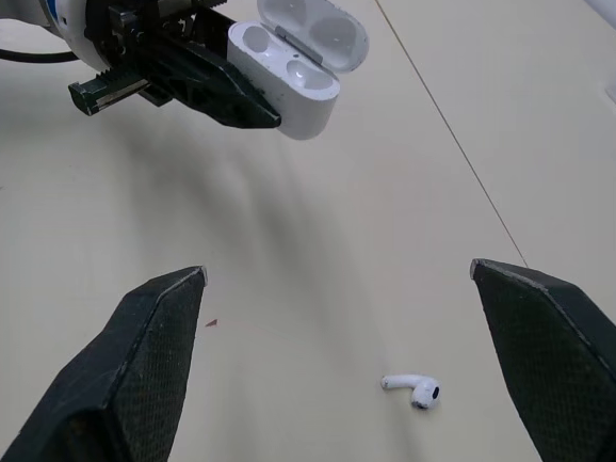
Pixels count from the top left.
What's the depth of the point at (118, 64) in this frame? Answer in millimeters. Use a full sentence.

The range from the camera to the point at (118, 64) is 193 millimeters.

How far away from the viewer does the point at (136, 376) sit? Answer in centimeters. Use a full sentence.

From where the picture was taken, the point at (136, 376) is about 6.3 centimeters away.

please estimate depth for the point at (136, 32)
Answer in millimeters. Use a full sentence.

From the lens, the point at (136, 32) is about 179 millimeters away.

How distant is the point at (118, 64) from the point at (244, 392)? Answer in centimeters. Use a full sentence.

The Euclidean distance from the point at (244, 392) to the point at (118, 64) measures 16.8 centimeters.

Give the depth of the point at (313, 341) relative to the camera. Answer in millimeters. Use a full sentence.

In this image, the depth of the point at (313, 341) is roughly 230 millimeters.

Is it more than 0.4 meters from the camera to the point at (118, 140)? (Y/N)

N

